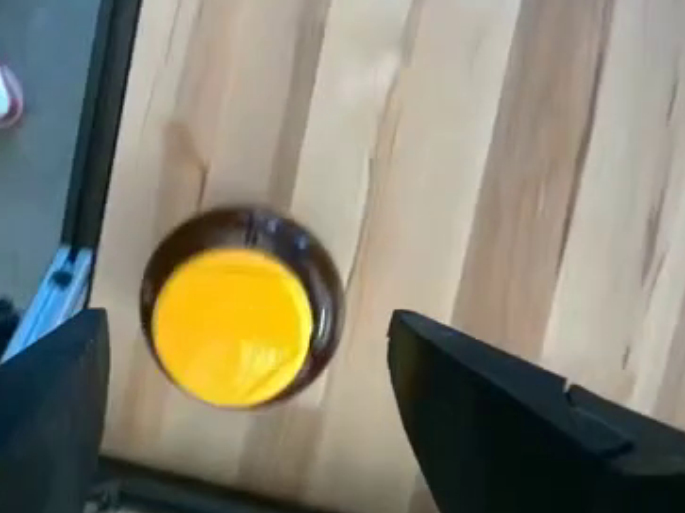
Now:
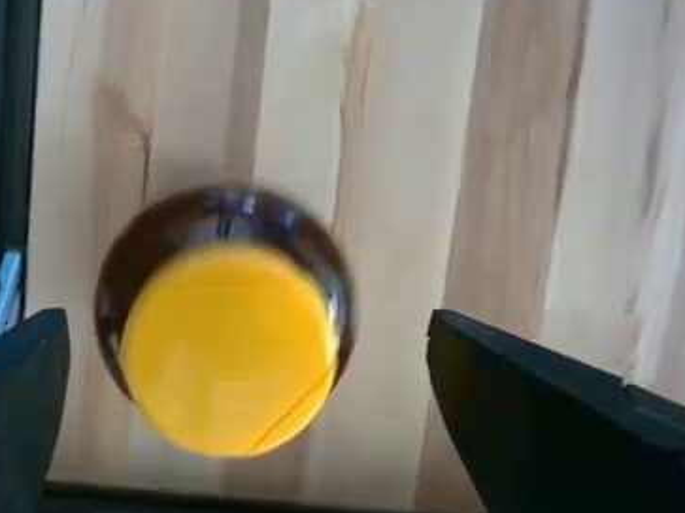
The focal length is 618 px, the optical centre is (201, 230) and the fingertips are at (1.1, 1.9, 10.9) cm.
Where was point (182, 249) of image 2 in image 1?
[205, 248]
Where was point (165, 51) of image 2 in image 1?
[227, 100]
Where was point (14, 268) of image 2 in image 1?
[85, 263]
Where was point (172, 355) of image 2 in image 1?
[188, 323]
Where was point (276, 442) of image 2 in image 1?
[258, 397]
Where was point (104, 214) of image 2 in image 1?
[163, 227]
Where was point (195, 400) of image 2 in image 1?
[201, 357]
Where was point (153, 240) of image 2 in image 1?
[191, 242]
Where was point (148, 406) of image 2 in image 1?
[169, 362]
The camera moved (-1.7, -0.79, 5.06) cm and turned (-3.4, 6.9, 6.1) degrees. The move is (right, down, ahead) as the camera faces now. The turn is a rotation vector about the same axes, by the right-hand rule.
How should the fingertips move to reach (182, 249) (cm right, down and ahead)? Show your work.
In image 1: (205, 248)
Lens distortion: small
Without the rotation = (205, 248) rotated by (3.4, -6.9, -6.1) degrees = (130, 215)
Disparity in x = 130 − 182 = -52 px
Pixels from centre = 130 − 201 = -71 px
Depth = (focal length × move right − pixels from centre × move ahead) / disparity = (618 × (-1.7) − (-71) × 5.06) / (-52) = (-1050.6 − (-359.26)) / (-52) = -691.34 / (-52) = 13.3 cm
Right of the camera = (x − centre x) × depth / focal length = (182 − 201) × 13.3 / 618 = -0.4 cm
Down from the camera = (y − centre y) × depth / focal length = (249 − 230) × 13.3 / 618 = 0.4 cm
Offset = (right, down, depth) − fingertips = (-0.4, 0.4, 13.3) − (1.1, 1.9, 10.9) = (-1.5, -1.5, 2.4) cm
Is that point where the fingertips would close? no
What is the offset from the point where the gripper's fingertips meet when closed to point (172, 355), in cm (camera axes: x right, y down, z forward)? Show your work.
In image 1: (188, 323)
Lens distortion: small
Without the rotation = (188, 323) rotated by (3.4, -6.9, -6.1) degrees = (122, 291)
Disparity in y = 291 − 355 = -64 px
Pixels from centre = 291 − 230 = 61 px
Depth = (focal length × move down − pixels from centre × move ahead) / disparity = (618 × (-0.79) − 61 × 5.06) / (-64) = (-488.22 − 308.66) / (-64) = -796.88 / (-64) = 12.5 cm
Right of the camera = (x − centre x) × depth / focal length = (172 − 201) × 12.5 / 618 = -0.6 cm
Down from the camera = (y − centre y) × depth / focal length = (355 − 230) × 12.5 / 618 = 2.5 cm
Offset = (right, down, depth) − fingertips = (-0.6, 2.5, 12.5) − (1.1, 1.9, 10.9) = (-1.7, 0.6, 1.6) cm
Is that point where the fingertips would close? maybe
